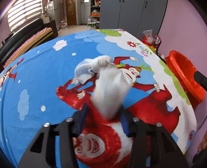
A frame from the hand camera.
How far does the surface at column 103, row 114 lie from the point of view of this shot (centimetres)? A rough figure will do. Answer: Depth: 11 centimetres.
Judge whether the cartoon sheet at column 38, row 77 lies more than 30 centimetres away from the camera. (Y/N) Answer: N
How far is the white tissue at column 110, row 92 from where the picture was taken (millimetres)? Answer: Roughly 93 millimetres from the viewpoint.
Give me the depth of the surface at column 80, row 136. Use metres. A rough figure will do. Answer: It's about 0.10 metres away.
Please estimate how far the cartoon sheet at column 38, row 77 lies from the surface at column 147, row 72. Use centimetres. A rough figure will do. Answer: Roughly 28 centimetres in a straight line.
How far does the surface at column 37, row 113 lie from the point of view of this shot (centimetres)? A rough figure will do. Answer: Its depth is about 11 centimetres.
